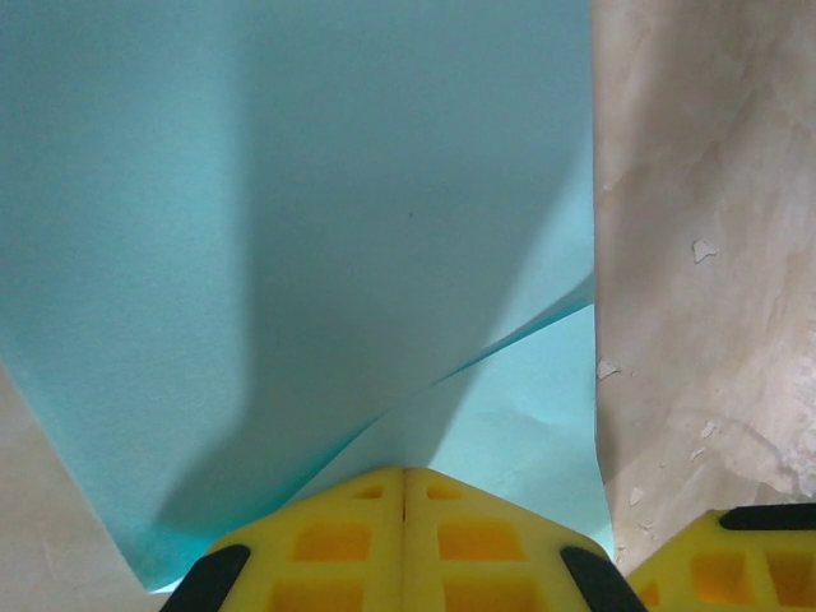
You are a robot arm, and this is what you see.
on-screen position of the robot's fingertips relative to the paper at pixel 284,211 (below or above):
below
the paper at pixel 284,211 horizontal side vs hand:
left
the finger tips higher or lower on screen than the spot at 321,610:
higher
